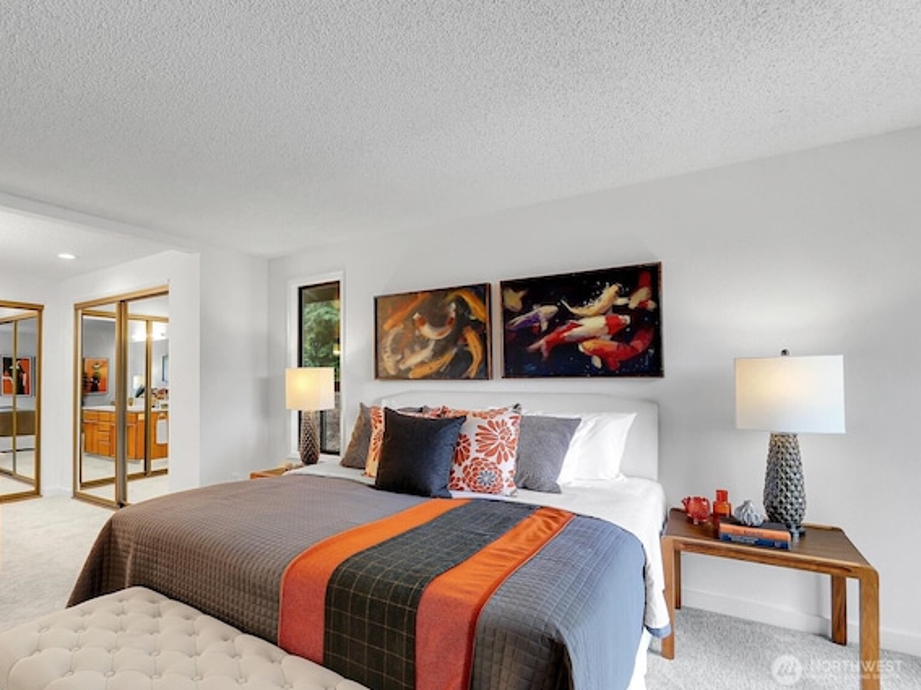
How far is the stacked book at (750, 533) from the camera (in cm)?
213.5
